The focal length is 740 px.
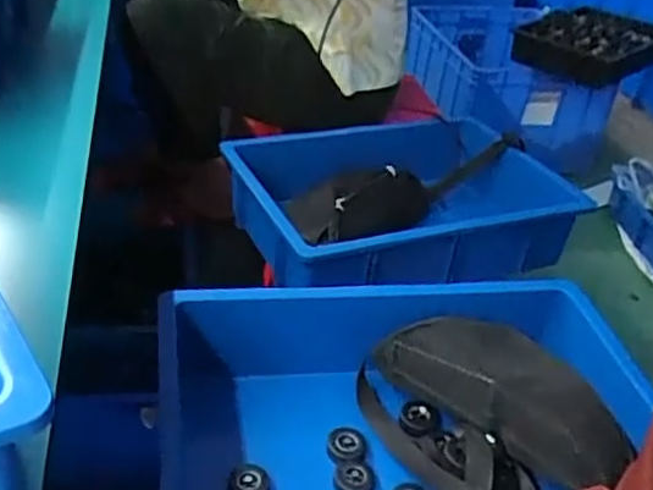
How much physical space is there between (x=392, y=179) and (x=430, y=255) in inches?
8.78

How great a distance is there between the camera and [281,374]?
783 mm

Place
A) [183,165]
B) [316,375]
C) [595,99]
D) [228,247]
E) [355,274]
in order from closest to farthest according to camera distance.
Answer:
[316,375] < [355,274] < [183,165] < [228,247] < [595,99]

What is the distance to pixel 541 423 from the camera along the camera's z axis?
66.9 cm

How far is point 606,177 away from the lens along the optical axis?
229.9 centimetres

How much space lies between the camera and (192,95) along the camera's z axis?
120.9 centimetres

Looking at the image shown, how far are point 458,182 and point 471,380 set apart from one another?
0.551 m

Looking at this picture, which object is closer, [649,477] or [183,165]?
[649,477]

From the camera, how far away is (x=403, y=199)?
1162mm

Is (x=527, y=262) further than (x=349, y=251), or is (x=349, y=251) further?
(x=527, y=262)

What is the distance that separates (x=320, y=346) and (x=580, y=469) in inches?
10.63

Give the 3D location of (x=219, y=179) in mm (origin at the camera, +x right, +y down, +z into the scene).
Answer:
(-191, -117, 1305)

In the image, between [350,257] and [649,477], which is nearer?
[649,477]

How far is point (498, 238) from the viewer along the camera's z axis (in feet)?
3.219

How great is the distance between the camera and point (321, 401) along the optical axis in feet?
2.660

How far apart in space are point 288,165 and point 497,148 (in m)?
0.321

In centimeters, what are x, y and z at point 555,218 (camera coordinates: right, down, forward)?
(30.2, -3.5, 100.1)

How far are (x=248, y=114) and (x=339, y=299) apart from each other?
600 millimetres

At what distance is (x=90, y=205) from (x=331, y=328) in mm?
733

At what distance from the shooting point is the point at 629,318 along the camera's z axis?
5.696 feet

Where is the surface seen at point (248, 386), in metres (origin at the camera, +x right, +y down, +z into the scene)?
(-0.084, 0.151, 0.784)

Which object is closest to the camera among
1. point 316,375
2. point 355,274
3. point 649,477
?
point 649,477

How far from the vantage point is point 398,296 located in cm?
75.6
